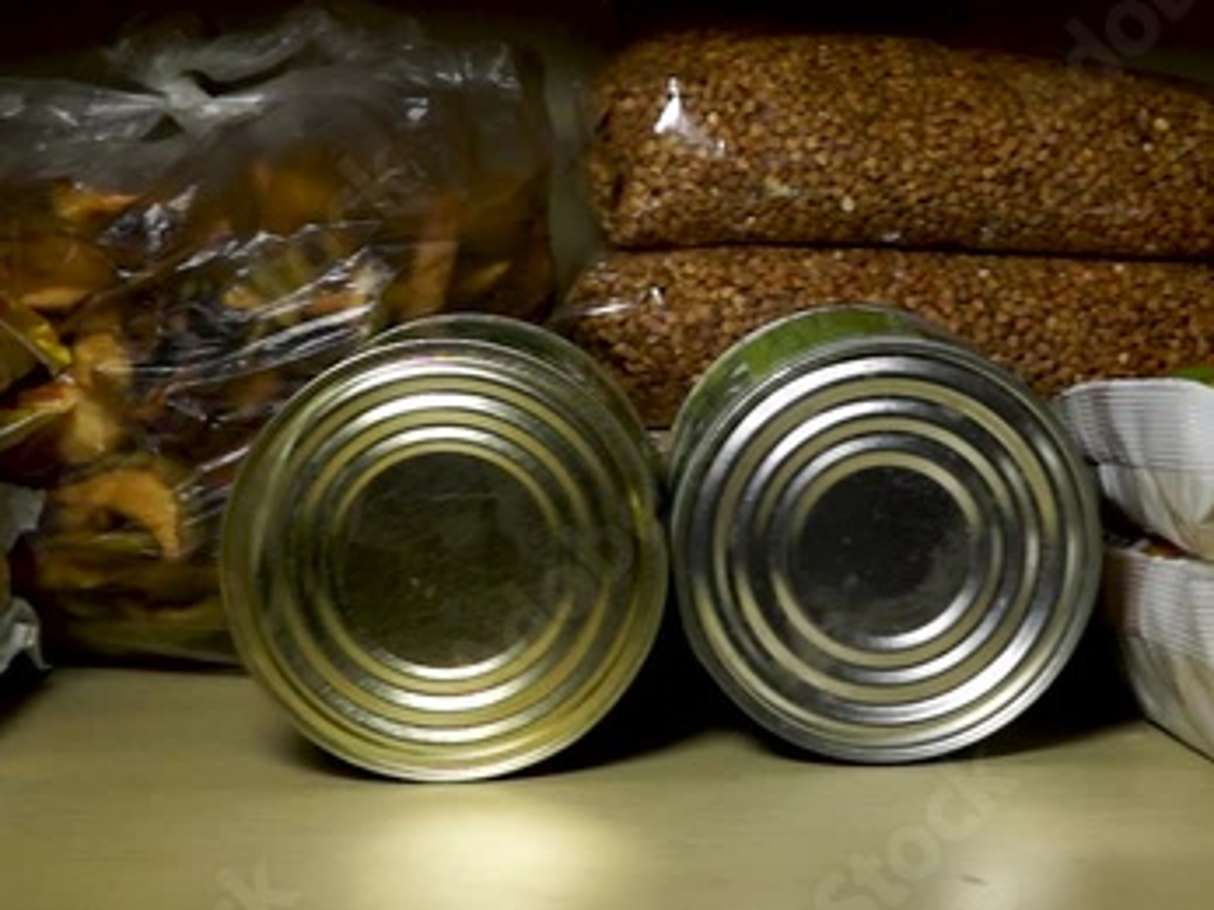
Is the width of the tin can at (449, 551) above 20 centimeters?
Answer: no
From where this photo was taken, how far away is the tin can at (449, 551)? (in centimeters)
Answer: Close to 59.1 centimeters.
